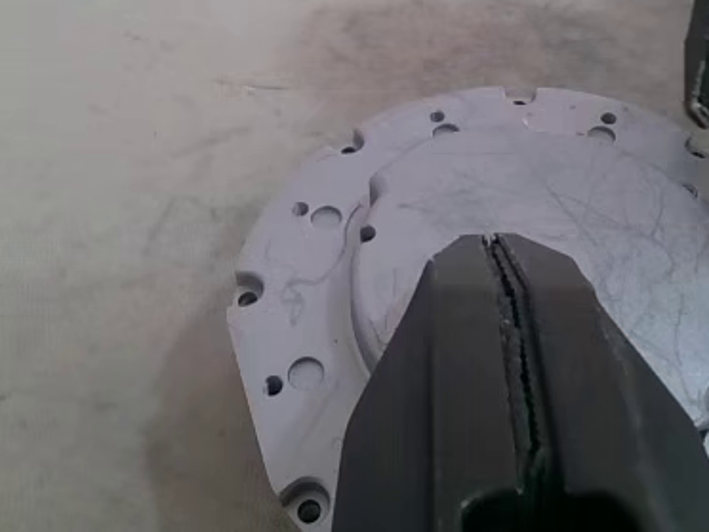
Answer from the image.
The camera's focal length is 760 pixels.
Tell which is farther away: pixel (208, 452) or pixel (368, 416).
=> Pixel (208, 452).
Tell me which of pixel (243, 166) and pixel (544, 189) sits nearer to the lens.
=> Pixel (544, 189).
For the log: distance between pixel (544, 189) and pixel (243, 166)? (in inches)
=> ~3.0 in.
